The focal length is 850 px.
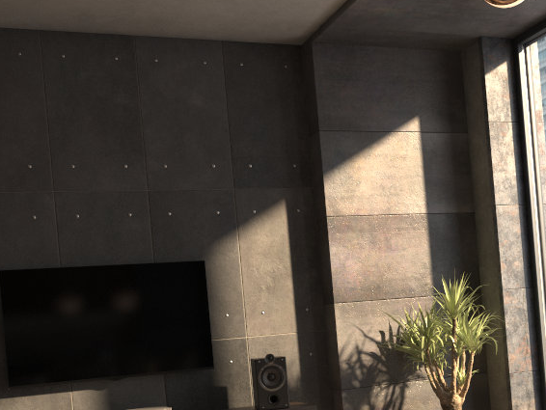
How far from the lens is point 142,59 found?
19.4 feet

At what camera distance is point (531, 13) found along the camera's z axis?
19.0 ft

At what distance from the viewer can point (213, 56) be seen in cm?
608

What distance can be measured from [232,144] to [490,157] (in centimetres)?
181

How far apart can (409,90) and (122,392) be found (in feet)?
9.64

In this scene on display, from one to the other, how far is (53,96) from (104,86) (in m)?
0.33

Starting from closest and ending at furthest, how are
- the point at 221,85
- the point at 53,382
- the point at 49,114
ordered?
the point at 53,382, the point at 49,114, the point at 221,85

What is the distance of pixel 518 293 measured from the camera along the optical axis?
234 inches

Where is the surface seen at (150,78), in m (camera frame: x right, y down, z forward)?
(-0.80, -0.81, 5.91)

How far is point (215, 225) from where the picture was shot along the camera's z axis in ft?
19.3

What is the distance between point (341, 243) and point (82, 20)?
2.16 m

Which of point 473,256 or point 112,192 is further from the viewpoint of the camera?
point 473,256

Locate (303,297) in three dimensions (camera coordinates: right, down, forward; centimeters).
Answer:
(21, 65, 599)

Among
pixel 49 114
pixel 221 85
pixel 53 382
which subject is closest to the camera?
pixel 53 382

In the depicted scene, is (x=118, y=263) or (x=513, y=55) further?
(x=513, y=55)

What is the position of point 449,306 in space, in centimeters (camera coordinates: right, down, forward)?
(113, 65, 541)

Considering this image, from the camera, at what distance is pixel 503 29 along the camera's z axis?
606 centimetres

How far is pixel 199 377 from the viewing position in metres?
5.67

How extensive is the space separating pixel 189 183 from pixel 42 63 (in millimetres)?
1153

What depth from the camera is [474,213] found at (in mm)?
6316

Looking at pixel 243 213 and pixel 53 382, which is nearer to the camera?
pixel 53 382

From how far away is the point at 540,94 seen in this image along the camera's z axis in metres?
5.99

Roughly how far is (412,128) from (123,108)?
202 centimetres
